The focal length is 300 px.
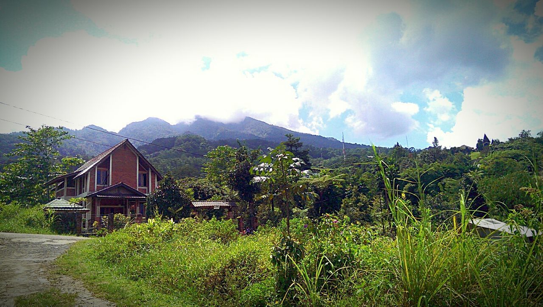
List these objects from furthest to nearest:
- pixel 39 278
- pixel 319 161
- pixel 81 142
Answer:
pixel 81 142 > pixel 319 161 > pixel 39 278

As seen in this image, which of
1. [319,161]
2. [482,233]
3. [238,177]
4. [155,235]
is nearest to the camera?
[482,233]

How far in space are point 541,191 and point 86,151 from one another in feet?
275

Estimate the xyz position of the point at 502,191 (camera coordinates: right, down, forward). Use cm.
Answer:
(466, 77, 598)

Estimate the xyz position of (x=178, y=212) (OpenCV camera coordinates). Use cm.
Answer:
(-481, 307, 1540)

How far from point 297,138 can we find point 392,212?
61.2ft

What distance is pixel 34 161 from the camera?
24.5 metres

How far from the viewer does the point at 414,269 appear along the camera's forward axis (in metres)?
2.56

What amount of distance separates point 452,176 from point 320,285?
25919mm

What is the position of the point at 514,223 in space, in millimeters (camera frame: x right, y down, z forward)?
(2050, 592, 2502)

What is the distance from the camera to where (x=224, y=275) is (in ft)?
16.6

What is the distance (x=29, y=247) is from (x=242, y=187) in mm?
8107

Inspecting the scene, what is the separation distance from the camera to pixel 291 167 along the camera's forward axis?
16.2 feet

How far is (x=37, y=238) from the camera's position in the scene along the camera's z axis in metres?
11.6

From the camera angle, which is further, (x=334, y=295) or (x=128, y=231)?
(x=128, y=231)

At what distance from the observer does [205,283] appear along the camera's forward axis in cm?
505

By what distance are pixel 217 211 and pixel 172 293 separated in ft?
34.2

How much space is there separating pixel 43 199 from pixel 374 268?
29659 mm

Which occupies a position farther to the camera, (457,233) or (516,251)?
(457,233)

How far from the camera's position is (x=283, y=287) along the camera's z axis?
155 inches

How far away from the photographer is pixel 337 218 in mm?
4973

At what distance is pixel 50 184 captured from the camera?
2608 cm

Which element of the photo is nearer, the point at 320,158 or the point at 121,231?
the point at 121,231
